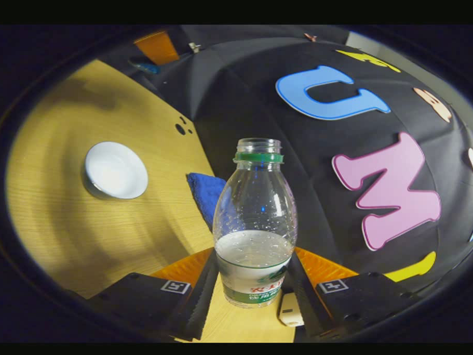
<question>how wide would u say the bottle is</question>
<answer>Somewhere near 5.8 cm.</answer>
